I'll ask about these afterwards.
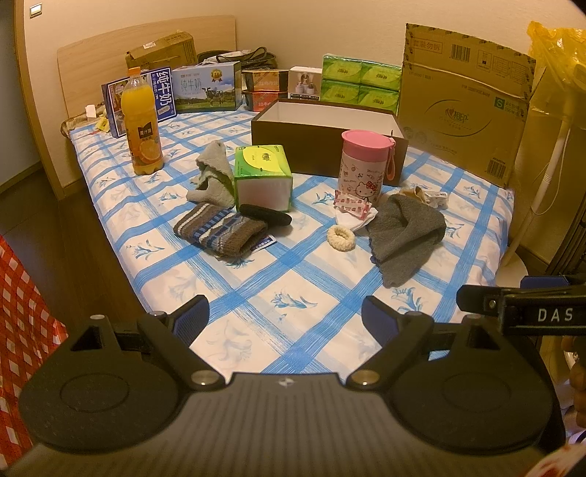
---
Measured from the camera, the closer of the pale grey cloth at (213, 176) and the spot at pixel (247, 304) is the spot at pixel (247, 304).
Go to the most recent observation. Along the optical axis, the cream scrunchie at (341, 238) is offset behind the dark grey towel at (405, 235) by 2.6 in.
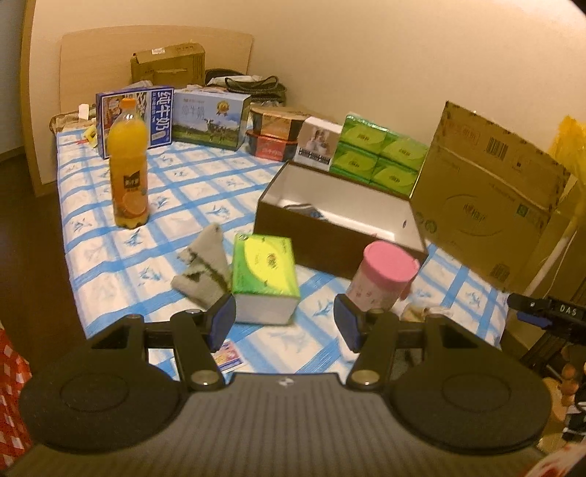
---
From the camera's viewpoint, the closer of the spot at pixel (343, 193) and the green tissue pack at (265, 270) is the green tissue pack at (265, 270).
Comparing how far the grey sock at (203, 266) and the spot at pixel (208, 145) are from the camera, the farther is the spot at pixel (208, 145).
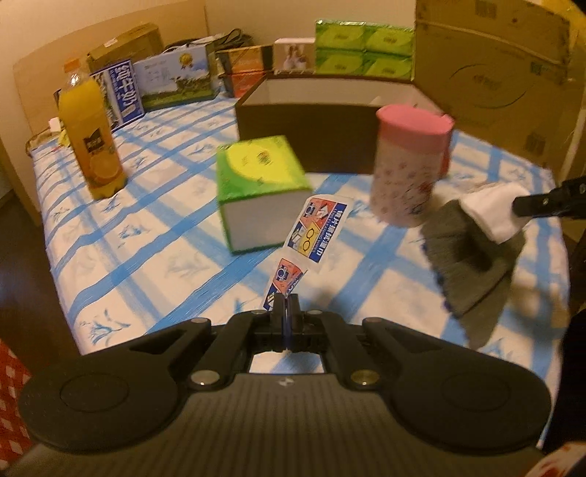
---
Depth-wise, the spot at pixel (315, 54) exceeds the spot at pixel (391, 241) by 12.1 in.
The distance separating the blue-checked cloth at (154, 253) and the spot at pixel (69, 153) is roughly 28.0 in.
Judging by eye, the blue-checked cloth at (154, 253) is 12.8 in from the camera.
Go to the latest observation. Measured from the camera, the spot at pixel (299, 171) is 11.6 in away.
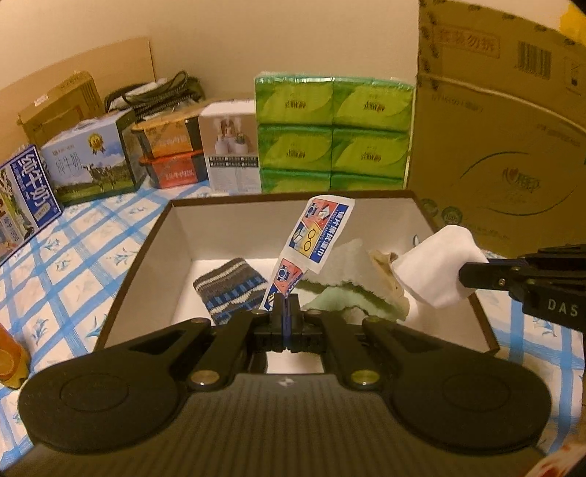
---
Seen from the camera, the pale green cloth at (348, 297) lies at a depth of 11.8 in.
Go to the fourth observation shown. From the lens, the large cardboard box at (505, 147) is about 11.5 in away.
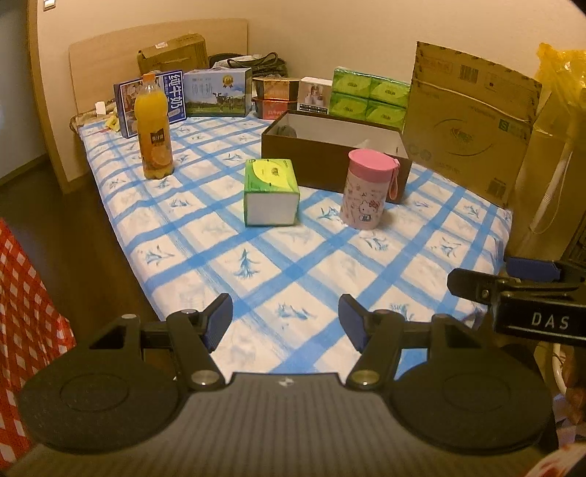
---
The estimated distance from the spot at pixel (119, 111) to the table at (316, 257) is 37.1 in.
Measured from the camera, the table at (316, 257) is 18.2 in away.
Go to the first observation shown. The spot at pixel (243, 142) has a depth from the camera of 29.8 in.
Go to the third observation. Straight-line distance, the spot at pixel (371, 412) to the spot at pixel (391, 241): 11.6 in.
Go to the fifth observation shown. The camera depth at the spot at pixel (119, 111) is 33.1 in.
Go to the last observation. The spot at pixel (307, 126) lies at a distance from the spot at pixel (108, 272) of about 41.7 in.
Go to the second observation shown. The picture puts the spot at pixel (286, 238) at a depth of 19.0 in.
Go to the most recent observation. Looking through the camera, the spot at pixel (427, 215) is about 22.9 in away.
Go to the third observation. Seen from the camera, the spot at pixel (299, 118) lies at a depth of 14.7 in.
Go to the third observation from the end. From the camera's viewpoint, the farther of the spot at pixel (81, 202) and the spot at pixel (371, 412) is the spot at pixel (81, 202).
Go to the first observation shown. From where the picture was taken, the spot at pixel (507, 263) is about 38.0 in away.
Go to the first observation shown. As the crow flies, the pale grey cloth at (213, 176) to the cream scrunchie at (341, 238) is 10.1 in.
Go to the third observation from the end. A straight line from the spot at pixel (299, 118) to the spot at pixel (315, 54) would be 16.1 in long.
